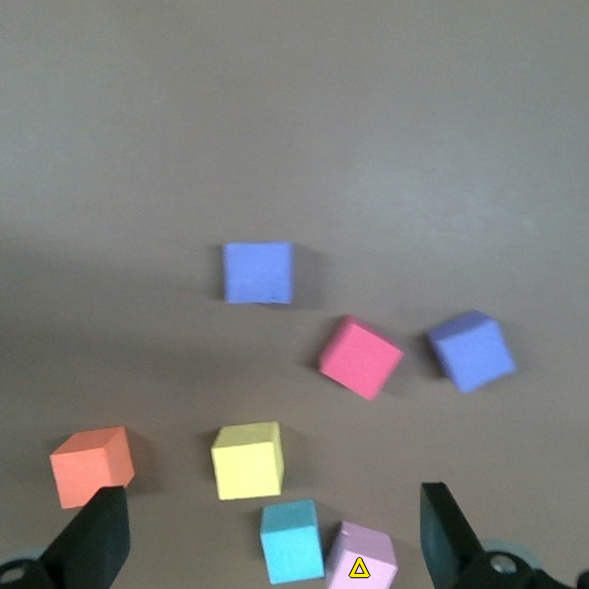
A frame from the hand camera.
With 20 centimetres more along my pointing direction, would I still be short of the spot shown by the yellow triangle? Yep
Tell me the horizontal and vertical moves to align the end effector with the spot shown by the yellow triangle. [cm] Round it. Move the gripper 7 centimetres right and 26 centimetres down.
